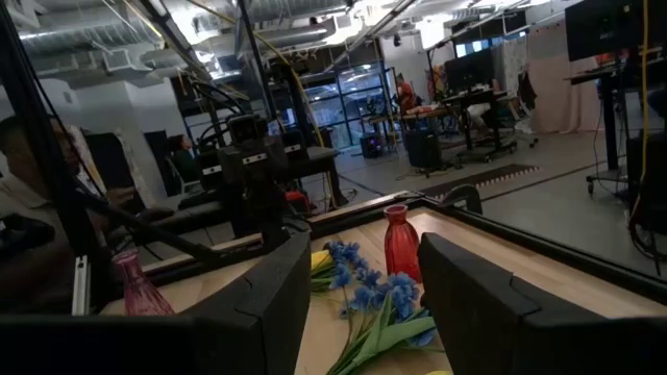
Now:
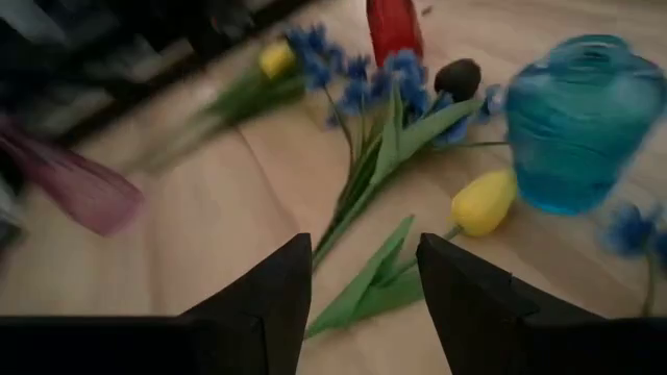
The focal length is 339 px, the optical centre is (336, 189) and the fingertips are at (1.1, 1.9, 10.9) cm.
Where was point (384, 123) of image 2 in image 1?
[375, 320]
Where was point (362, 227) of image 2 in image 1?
out of view
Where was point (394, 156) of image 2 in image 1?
[374, 345]
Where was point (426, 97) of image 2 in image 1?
[410, 308]
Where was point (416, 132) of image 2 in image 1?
[394, 330]
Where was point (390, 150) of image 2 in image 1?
[372, 340]
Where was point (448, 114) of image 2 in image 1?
[419, 323]
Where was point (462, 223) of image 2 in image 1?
out of view
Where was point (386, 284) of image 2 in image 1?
out of view
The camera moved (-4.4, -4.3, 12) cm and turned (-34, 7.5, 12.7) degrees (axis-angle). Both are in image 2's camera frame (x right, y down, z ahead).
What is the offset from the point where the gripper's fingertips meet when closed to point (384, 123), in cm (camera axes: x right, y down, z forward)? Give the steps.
Same point in image 1: (375, 320)
Lens distortion: small
Without the rotation = (375, 320) rotated by (34, -7.5, -12.7) degrees = (333, 106)
Parallax in x = 333 − 384 = -51 px
Pixels from centre = 333 − 336 = -3 px
Depth = (focal length × move right − pixels from centre × move ahead) ÷ parallax = (339 × (-4.4) − (-3) × 12) ÷ (-51) = (-1491.6 − (-36)) ÷ (-51) = -1455.6 ÷ (-51) = 28.5 cm
Right of the camera = (x − centre x) × depth ÷ focal length = (384 − 336) × 28.5 ÷ 339 = 4.0 cm
Down from the camera = (y − centre y) × depth ÷ focal length = (123 − 189) × 28.5 ÷ 339 = -5.5 cm
From the fingertips = (right, down, depth) − fingertips = (4.0, -5.5, 28.5) − (1.1, 1.9, 10.9) = (2.9, -7.4, 17.6) cm
Between the fingers? no
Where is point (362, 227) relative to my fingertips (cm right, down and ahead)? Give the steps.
Same point in image 1: out of view, so can't triangulate
Depth by eye ≈ 25.7 cm
Right of the camera = (x − centre x) × depth ÷ focal length = (362 − 336) × 25.7 ÷ 339 = 2.0 cm
Down from the camera = (y − centre y) × depth ÷ focal length = (227 − 189) × 25.7 ÷ 339 = 2.9 cm
From the fingertips = (right, down, depth) − fingertips = (2.0, 2.9, 25.7) − (1.1, 1.9, 10.9) = (0.9, 1.0, 14.8) cm
Between the fingers? no
